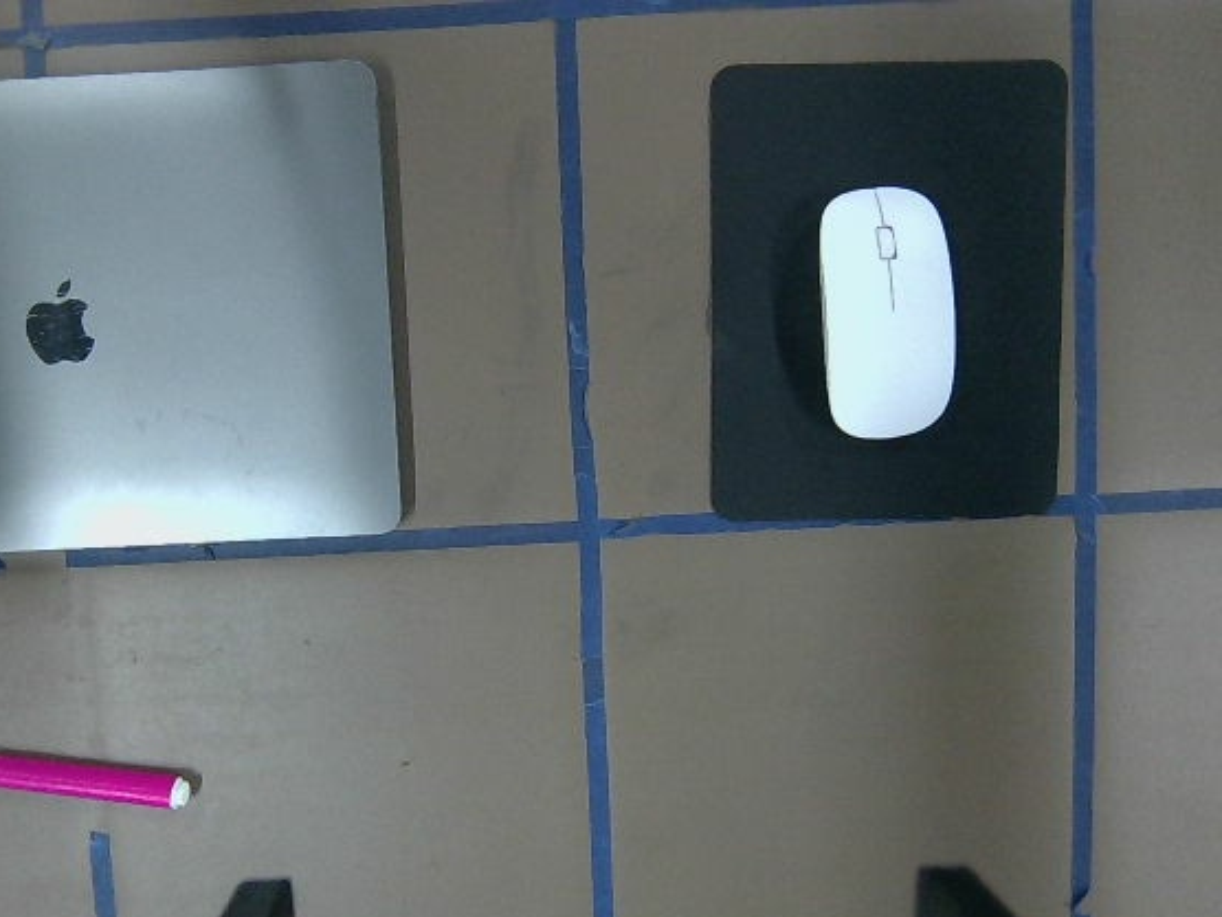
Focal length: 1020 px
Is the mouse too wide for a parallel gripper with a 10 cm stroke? No.
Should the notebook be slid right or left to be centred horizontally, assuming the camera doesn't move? Right.
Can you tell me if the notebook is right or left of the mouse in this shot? Left.
